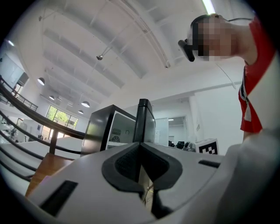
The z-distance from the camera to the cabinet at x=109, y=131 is 0.3 m.
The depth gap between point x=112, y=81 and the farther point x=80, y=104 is 1.8 m.
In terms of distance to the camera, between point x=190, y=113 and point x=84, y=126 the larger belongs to point x=84, y=126.
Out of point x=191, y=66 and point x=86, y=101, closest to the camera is point x=191, y=66.
